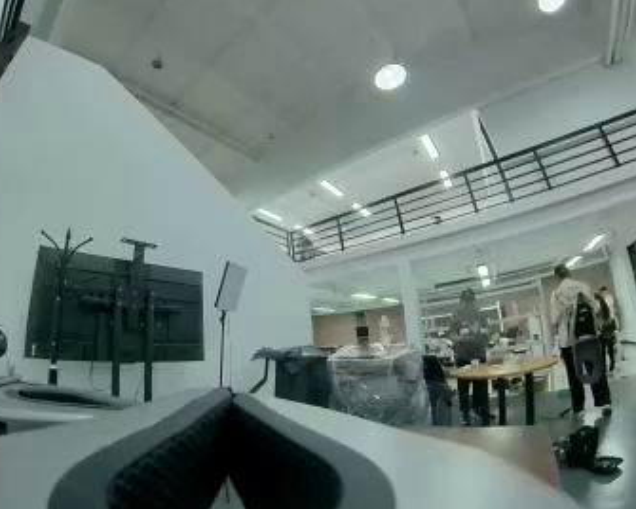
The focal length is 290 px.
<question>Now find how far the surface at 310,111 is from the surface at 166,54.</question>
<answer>2.89 m</answer>
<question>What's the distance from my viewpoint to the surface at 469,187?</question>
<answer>4.62 m</answer>
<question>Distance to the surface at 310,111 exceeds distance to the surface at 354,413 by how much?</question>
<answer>3.82 m</answer>
